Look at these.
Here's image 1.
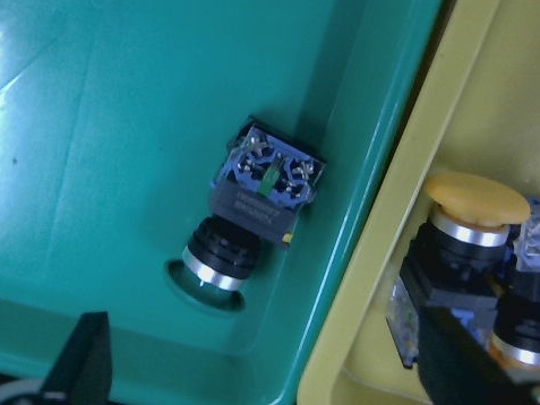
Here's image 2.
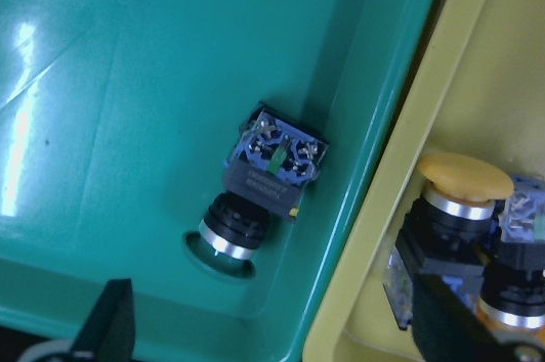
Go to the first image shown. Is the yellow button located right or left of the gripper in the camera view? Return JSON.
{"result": "right"}
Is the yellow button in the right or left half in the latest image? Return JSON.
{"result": "right"}
